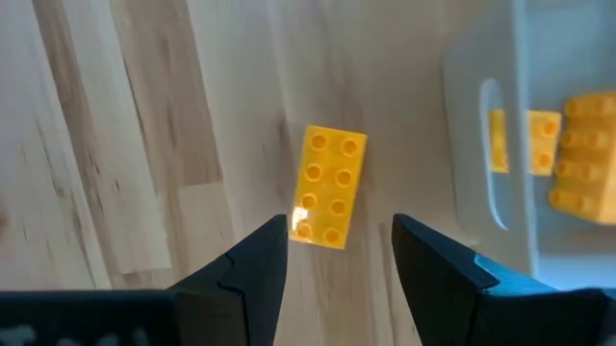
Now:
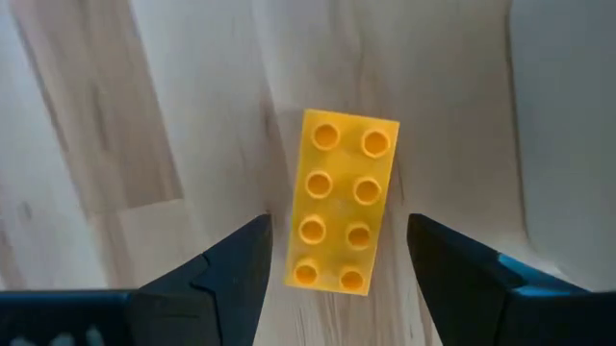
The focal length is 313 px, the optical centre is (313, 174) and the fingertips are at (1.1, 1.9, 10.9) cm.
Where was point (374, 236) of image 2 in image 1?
[348, 208]
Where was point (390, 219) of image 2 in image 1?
[361, 198]
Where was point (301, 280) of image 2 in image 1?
[300, 235]
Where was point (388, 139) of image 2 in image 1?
[358, 146]
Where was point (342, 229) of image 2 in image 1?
[327, 202]
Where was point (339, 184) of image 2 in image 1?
[326, 173]
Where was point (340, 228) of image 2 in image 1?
[326, 201]
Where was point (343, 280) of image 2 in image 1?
[326, 235]
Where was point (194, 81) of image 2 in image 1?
[235, 102]
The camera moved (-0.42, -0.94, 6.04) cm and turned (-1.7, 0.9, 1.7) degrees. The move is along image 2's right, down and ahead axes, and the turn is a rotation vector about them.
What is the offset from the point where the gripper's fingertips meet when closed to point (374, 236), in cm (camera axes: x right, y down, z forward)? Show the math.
Same point in image 1: (348, 208)
Lens distortion: small
With the camera's turn undone = (348, 208) rotated by (1.7, -0.9, -1.7) degrees = (344, 198)
Disparity in y = 198 − 236 = -38 px
Pixels from centre = 198 − 174 = 24 px
Depth = (focal length × move down − pixels from centre × move ahead) / disparity = (313 × (-0.94) − 24 × 6.04) / (-38) = (-294.22 − 144.96) / (-38) = -439.18 / (-38) = 11.6 cm
Right of the camera = (x − centre x) × depth / focal length = (374 − 313) × 11.6 / 313 = 2.3 cm
Down from the camera = (y − centre y) × depth / focal length = (236 − 174) × 11.6 / 313 = 2.3 cm
From the fingertips = (right, down, depth) − fingertips = (2.3, 2.3, 11.6) − (1.1, 1.9, 10.9) = (1.2, 0.4, 0.7) cm
If I closed now, would that point be between the fingertips? yes
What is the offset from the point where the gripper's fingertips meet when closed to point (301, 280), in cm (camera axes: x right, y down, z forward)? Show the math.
Same point in image 1: (300, 235)
Lens distortion: small
With the camera's turn undone = (300, 235) rotated by (1.7, -0.9, -1.7) degrees = (297, 226)
Disparity in y = 226 − 280 = -54 px
Pixels from centre = 226 − 174 = 52 px
Depth = (focal length × move down − pixels from centre × move ahead) / disparity = (313 × (-0.94) − 52 × 6.04) / (-54) = (-294.22 − 314.08) / (-54) = -608.3 / (-54) = 11.3 cm
Right of the camera = (x − centre x) × depth / focal length = (301 − 313) × 11.3 / 313 = -0.4 cm
Down from the camera = (y − centre y) × depth / focal length = (280 − 174) × 11.3 / 313 = 3.8 cm
From the fingertips = (right, down, depth) − fingertips = (-0.4, 3.8, 11.3) − (1.1, 1.9, 10.9) = (-1.5, 1.9, 0.4) cm
If I closed now, would that point be between the fingertips? no
